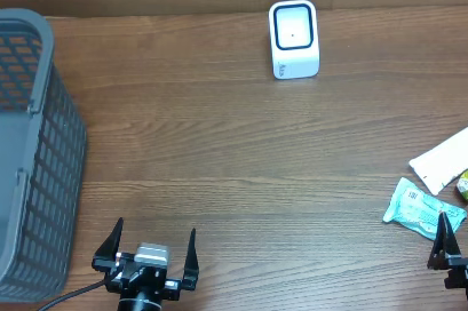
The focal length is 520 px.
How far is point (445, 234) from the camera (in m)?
0.70
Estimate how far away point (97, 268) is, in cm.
71.8
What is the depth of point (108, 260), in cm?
70.3
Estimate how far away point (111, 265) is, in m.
0.70
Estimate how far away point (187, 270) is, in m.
0.71
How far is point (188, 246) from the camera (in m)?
0.74
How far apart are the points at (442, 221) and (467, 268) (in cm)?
7.8
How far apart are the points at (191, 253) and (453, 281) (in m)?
0.36
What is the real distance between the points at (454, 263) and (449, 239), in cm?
3.3
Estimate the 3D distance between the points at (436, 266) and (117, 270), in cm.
42.7
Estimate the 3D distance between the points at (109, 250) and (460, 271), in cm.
46.6
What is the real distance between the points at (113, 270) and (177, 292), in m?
0.09
